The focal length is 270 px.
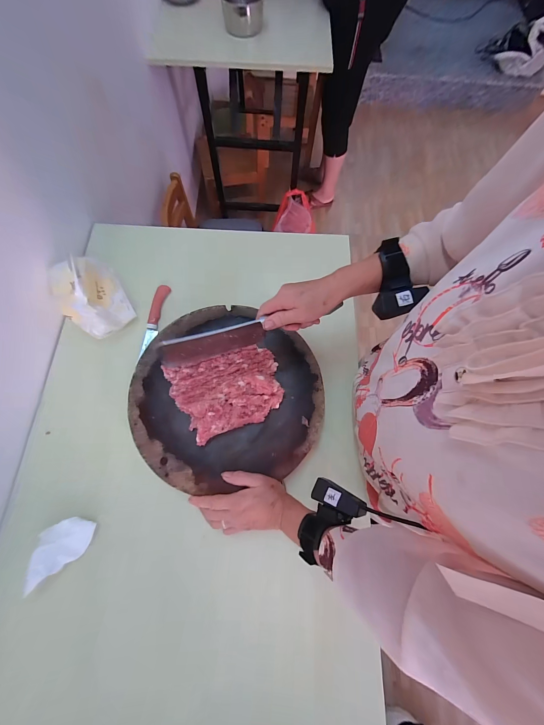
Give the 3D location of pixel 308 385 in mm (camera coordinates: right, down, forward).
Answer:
(65, 41, 475)

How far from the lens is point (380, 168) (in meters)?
1.670

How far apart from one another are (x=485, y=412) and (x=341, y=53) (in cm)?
138.2

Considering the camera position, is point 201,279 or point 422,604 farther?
point 201,279

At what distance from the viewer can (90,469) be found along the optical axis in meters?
0.530

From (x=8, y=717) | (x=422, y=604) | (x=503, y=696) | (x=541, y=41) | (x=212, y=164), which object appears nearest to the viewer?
(x=503, y=696)

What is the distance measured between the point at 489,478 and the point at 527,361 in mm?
76

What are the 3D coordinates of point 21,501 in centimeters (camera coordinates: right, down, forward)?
(-43.9, 24.4, 46.8)

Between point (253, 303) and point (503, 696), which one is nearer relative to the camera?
point (503, 696)

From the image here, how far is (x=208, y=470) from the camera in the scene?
422 mm

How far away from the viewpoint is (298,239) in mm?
599

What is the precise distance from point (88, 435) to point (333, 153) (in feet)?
4.966

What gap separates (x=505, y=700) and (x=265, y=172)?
178.4 cm

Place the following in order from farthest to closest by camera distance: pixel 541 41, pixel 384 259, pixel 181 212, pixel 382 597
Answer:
1. pixel 541 41
2. pixel 181 212
3. pixel 384 259
4. pixel 382 597

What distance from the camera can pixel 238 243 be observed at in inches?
22.97

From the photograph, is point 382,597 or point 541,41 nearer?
point 382,597

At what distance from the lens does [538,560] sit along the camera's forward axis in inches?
5.82

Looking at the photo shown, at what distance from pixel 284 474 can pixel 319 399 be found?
0.449 ft

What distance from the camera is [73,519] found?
42.2cm

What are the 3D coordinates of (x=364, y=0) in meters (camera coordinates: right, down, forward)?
(0.283, -1.103, 0.812)

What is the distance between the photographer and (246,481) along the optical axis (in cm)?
40.1

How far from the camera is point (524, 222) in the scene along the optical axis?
18.4 centimetres

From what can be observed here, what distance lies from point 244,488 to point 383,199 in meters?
1.772
